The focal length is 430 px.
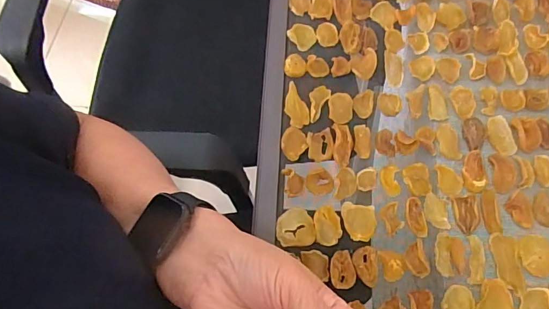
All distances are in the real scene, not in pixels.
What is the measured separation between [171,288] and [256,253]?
0.209ft

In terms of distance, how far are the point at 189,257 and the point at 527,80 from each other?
1.117 feet

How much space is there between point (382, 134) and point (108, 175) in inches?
8.80

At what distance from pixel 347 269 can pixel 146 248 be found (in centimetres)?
14.3

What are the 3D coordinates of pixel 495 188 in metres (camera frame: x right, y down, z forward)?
(0.185, 0.028, 0.339)

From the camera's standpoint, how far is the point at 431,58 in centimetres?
40.5

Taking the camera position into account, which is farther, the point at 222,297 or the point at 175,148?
the point at 175,148

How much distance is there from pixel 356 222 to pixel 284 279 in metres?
0.11

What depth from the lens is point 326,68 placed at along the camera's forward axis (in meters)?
0.40

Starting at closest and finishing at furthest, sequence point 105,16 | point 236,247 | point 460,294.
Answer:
1. point 236,247
2. point 460,294
3. point 105,16

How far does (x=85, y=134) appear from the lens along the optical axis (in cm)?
36.1

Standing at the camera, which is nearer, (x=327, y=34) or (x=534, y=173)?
(x=534, y=173)

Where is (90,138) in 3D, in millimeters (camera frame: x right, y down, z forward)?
(-145, -12, 357)

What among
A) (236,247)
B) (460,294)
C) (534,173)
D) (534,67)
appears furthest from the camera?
(534,67)

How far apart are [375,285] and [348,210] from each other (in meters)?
0.06

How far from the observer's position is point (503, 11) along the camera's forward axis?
41.8 centimetres

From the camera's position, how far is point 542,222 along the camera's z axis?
321 mm

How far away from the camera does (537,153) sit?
0.35 meters

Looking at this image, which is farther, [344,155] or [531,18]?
[531,18]

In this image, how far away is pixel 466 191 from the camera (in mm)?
337

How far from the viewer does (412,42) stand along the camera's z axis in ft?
1.37

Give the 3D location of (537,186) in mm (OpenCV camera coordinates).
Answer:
(222, 27, 338)

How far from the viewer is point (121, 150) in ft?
1.16
